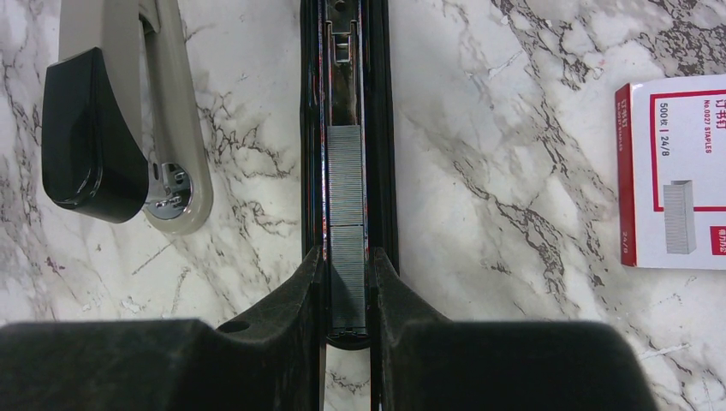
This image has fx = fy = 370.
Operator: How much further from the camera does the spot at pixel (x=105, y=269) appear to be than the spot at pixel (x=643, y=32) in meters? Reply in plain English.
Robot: The spot at pixel (x=105, y=269) sits 0.054 m further back.
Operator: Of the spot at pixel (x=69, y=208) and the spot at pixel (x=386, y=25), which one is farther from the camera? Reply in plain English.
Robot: Farther: the spot at pixel (x=386, y=25)
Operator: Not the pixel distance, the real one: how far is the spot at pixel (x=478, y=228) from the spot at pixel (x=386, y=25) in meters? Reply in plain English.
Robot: Roughly 0.096 m in a straight line.
